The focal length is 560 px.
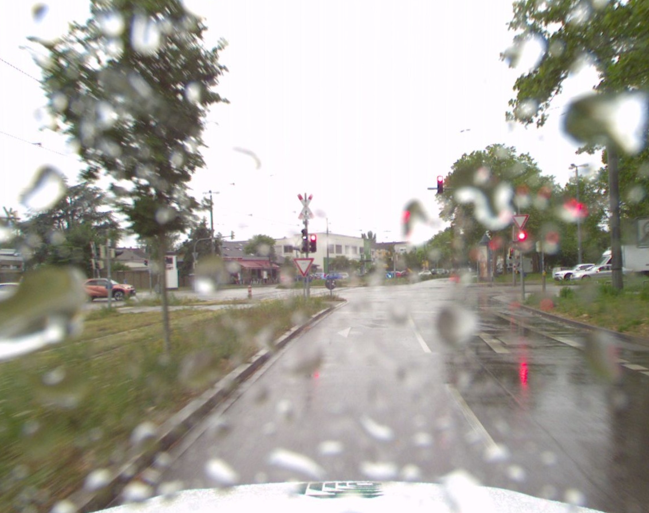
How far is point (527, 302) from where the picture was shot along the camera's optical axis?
2214 cm

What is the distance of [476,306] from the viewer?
22874mm

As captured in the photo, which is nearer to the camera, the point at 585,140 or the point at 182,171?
the point at 182,171

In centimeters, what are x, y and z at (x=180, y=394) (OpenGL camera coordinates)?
(-167, -159, -644)

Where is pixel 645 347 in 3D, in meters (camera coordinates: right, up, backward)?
(6.35, -1.78, -10.87)

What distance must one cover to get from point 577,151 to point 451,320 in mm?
13681

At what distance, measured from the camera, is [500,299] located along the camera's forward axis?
26860mm

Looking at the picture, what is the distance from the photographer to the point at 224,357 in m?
9.09

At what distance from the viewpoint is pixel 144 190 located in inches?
335

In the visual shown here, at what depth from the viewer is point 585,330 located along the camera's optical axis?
14.1 m

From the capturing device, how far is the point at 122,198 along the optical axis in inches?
342

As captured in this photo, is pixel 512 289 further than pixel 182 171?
Yes

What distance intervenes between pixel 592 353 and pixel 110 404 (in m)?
8.25

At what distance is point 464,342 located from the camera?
1196cm

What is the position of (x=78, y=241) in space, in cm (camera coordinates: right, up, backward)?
(-2782, 171, -6322)

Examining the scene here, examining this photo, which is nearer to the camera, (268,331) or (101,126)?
(101,126)

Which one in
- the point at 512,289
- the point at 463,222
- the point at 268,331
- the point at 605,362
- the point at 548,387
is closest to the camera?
the point at 548,387

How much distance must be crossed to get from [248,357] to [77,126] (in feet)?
14.0

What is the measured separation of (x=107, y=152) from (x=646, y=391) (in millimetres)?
7939

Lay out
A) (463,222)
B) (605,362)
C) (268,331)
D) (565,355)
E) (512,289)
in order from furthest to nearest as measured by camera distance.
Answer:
(463,222) > (512,289) > (268,331) > (565,355) > (605,362)

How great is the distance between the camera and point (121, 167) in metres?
8.15

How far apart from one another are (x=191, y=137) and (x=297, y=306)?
468 inches

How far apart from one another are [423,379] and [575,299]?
13.3m
